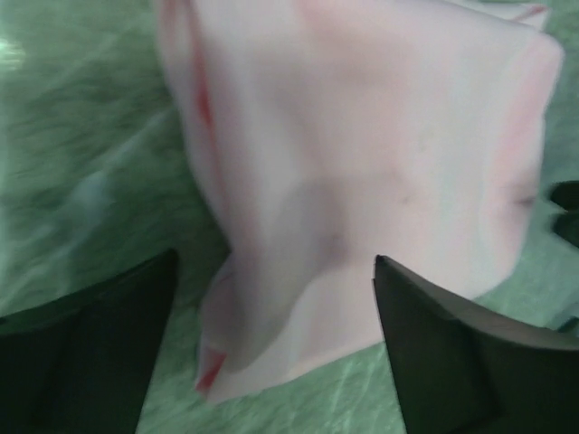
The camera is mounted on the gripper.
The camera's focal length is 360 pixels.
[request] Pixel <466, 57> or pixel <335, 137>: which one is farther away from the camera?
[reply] pixel <466, 57>
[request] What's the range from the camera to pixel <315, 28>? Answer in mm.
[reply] 130 mm
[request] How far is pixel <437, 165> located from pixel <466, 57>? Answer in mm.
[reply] 56 mm
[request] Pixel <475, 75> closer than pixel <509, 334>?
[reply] nope
